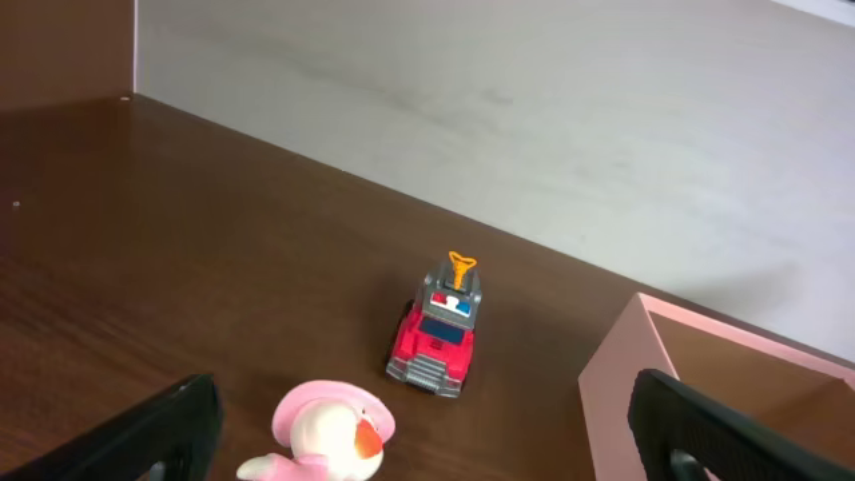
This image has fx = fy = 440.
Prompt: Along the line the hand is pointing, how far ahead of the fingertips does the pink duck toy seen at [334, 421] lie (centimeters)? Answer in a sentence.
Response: To be level with the pink duck toy seen at [334, 421], the gripper must still advance 8.7 cm.

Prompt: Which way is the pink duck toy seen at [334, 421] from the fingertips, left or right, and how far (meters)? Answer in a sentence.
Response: With respect to the gripper tips, the lateral displacement of the pink duck toy seen at [334, 421] is 0.047 m left.

